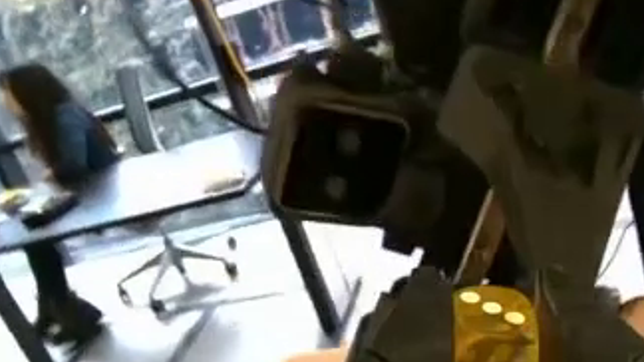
camera range gap the point at (76, 319) over the point at (577, 62): 3.43 metres
distance from the point at (76, 319) to the point at (110, 42): 1.53 metres
3D distance between the point at (577, 62) and the point at (295, 283): 3.19 metres
distance from camera to the point at (295, 283): 3.33 metres
which farther the point at (104, 229) or the point at (100, 60): The point at (100, 60)
the point at (110, 42) depth (from camera): 3.80 metres
